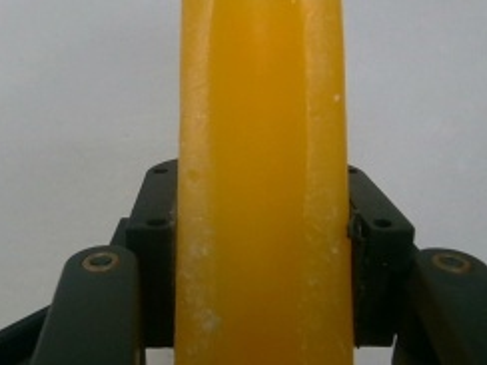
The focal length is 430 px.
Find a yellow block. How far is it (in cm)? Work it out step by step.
Position in the image: (262, 348)
Opposite edges: (178, 205), (348, 205)
Apparent span = 348 - 178 = 170 px
Physical span ≈ 3.3 cm
Distance from the camera = focal length × physical span / apparent span = 430 × 3.3 / 170 = 8.3 cm
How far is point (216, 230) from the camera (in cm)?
8.2
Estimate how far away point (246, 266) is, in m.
0.08
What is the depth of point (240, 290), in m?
0.08
